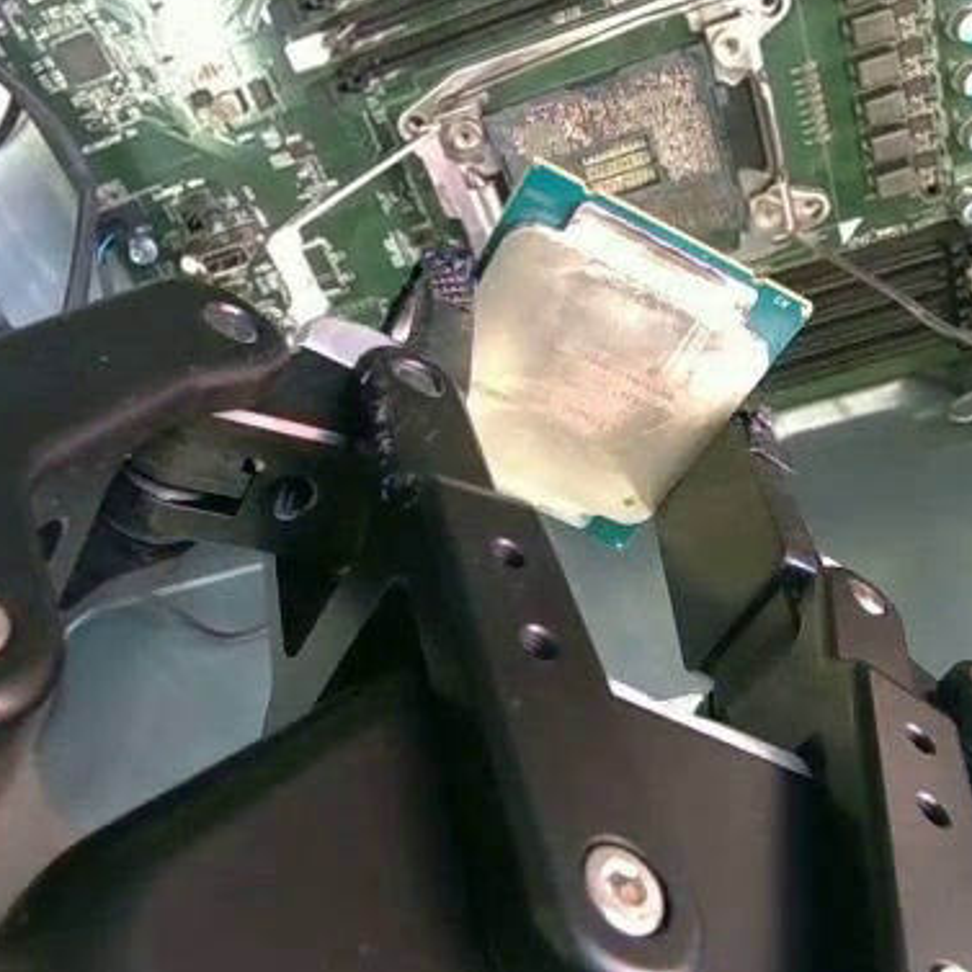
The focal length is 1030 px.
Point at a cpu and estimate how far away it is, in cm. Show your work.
Location: (622, 362)
Endpoints: (472, 296), (720, 428)
Apparent size = sqrt((720 - 472)^2 + (428 - 296)^2) = 281 px
Physical size: about 4.1 cm
Depth = focal length * physical size / apparent size = 1030 * 4.1 / 281 = 15.0 cm
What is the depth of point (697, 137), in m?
0.266
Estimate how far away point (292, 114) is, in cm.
26.8
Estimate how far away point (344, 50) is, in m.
0.249
